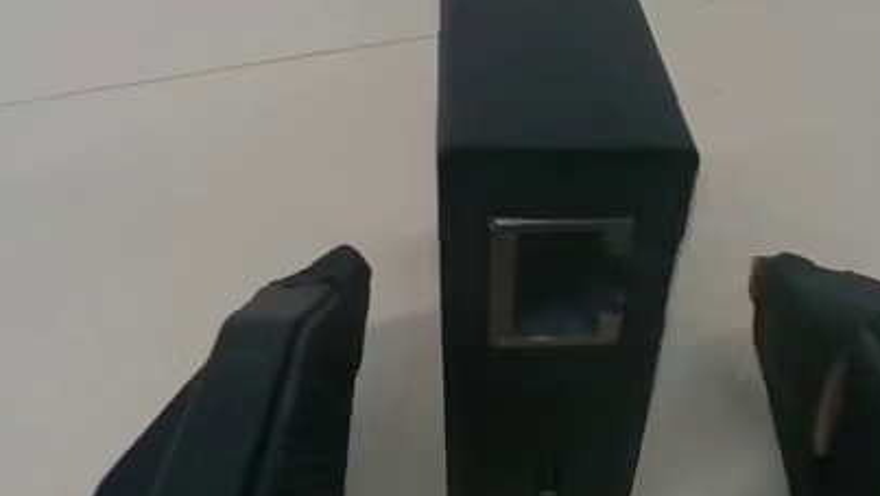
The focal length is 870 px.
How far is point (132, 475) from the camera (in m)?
0.068
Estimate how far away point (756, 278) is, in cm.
10.5
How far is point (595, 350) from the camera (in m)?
0.082
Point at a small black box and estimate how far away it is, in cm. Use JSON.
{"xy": [566, 149], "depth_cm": 7.1}
